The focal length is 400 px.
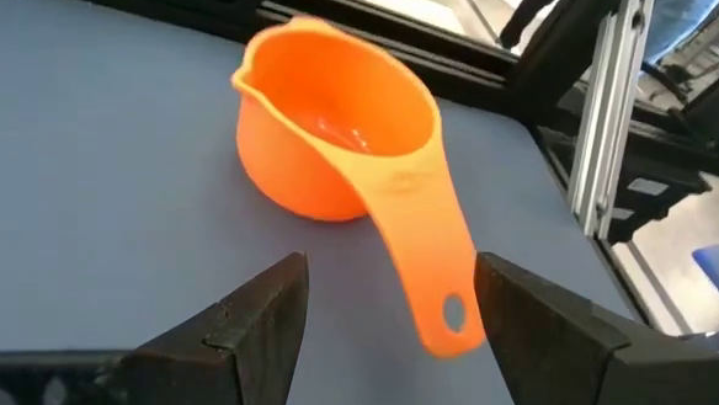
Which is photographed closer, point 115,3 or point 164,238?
point 164,238

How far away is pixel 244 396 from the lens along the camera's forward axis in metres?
0.06

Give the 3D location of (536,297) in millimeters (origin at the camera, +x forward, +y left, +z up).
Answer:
(77, -34, -18)

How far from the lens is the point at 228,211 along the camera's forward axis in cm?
15.8

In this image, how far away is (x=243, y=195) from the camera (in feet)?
0.55

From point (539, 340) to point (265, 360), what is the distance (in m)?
0.05

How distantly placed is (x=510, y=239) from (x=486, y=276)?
12.6 centimetres

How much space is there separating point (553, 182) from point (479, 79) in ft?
0.29

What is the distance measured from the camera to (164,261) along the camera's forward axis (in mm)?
135

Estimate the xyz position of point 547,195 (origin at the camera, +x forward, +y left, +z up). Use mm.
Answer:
(254, -120, 5)

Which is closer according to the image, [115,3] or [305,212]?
[305,212]

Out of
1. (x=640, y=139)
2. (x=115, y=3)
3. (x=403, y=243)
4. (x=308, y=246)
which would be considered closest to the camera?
(x=403, y=243)

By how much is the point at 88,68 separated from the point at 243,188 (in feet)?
0.31

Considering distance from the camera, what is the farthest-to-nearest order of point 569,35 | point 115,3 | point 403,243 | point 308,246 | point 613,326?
point 569,35 → point 115,3 → point 308,246 → point 403,243 → point 613,326

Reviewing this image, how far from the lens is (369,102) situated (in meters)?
0.19

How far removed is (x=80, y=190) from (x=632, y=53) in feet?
0.97

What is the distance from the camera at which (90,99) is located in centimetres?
16.8

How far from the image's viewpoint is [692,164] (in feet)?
1.22

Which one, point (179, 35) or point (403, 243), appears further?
point (179, 35)

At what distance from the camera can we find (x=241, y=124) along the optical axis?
0.15 metres

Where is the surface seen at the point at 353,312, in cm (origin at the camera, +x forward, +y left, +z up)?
(15.1, 0.2, -4.1)

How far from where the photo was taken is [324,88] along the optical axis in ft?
0.62

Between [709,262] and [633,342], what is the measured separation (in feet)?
1.75
